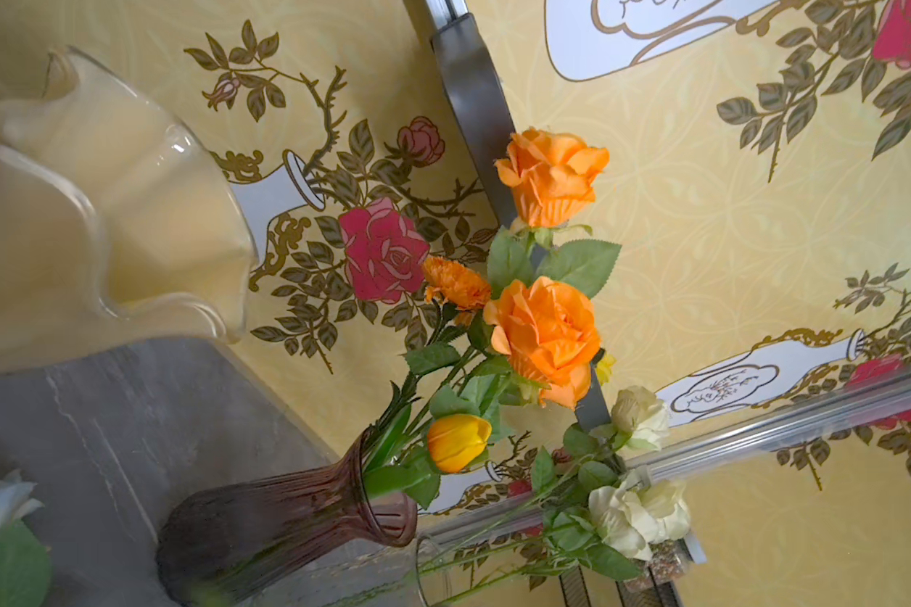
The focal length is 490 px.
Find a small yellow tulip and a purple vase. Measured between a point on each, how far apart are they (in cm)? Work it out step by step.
Small yellow tulip: pixel (459, 436), depth ≈ 31.8 cm
Purple vase: pixel (241, 532), depth ≈ 42.0 cm
Gap in the image plane ≈ 20.8 cm
Depth gap = 42.0 − 31.8 = 10.2 cm
Distance = √(gap in the image plane² + depth gap²) = √(20.8² + 10.2²) = 23.2 cm
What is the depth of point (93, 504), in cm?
39.4
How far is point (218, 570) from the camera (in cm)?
42.4
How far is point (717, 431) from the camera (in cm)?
82.7
